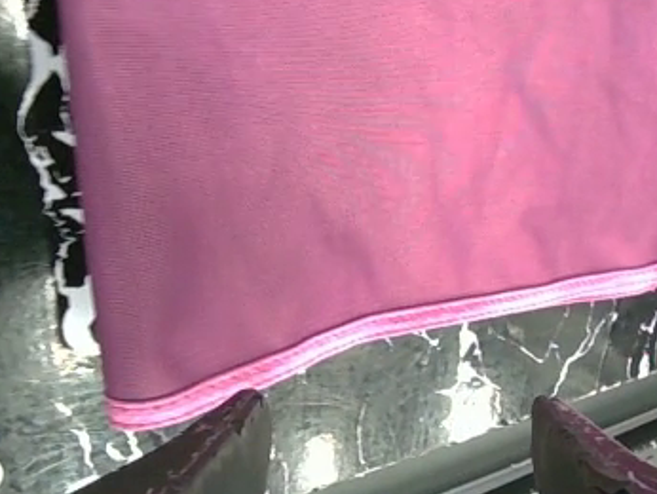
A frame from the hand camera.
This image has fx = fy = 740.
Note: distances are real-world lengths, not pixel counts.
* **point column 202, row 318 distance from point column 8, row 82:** 63 millimetres.
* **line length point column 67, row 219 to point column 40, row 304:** 21 millimetres.
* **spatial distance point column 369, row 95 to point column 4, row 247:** 96 millimetres.
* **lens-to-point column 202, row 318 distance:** 176 millimetres.
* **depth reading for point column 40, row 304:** 178 millimetres.
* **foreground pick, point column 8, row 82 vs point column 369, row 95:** Point column 8, row 82.
